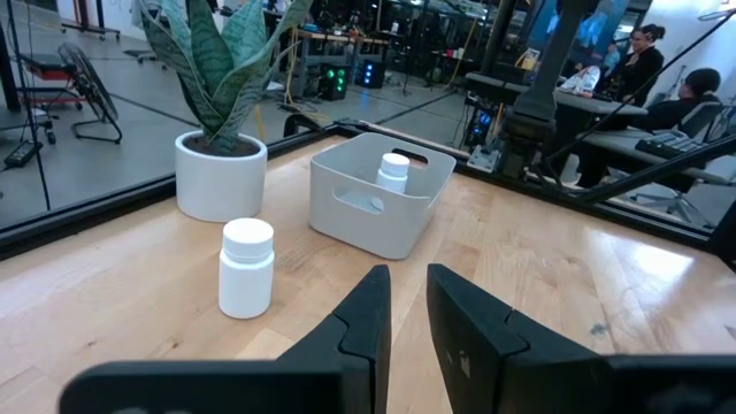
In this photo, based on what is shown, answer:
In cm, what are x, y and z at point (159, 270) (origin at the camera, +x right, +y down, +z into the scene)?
(-17.9, 5.1, 31.3)

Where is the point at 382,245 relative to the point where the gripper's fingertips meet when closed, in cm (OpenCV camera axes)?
(0.2, 1.7, 28.2)

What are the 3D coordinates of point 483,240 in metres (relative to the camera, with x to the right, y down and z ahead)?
(0.148, 0.039, 0.488)

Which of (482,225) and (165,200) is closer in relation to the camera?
(165,200)

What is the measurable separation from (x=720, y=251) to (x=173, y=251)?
0.806 meters

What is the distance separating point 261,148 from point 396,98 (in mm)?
3659

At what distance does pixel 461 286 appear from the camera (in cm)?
8.8

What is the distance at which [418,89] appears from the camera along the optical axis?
4.020 m

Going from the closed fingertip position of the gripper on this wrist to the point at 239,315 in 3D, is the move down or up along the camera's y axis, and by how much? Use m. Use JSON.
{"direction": "down", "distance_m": 0.061}

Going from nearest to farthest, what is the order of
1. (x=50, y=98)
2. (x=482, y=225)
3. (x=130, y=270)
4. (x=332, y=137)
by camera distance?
1. (x=130, y=270)
2. (x=482, y=225)
3. (x=332, y=137)
4. (x=50, y=98)

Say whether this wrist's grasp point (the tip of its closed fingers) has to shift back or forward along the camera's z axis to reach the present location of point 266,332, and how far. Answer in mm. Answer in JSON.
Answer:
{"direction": "forward", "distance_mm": 168}

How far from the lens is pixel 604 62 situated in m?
1.437

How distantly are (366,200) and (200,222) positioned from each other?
0.581ft

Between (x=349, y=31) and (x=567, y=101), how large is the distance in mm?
3172

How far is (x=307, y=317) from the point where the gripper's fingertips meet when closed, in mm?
211

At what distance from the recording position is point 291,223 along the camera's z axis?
16.84 inches

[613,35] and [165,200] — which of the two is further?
[613,35]

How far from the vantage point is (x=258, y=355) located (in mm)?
258

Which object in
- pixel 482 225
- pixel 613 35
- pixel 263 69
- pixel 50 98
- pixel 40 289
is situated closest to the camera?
pixel 40 289

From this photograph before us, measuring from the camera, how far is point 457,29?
3.748 meters

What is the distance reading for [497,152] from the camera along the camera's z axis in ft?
2.582

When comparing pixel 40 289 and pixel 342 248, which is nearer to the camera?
pixel 40 289

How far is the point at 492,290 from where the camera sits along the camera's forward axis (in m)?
0.390

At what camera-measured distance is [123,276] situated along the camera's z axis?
0.299m

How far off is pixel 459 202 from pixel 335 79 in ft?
11.508

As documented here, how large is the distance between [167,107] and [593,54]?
2.925 metres

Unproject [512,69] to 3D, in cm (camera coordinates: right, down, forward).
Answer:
(47.3, -47.3, 123.8)
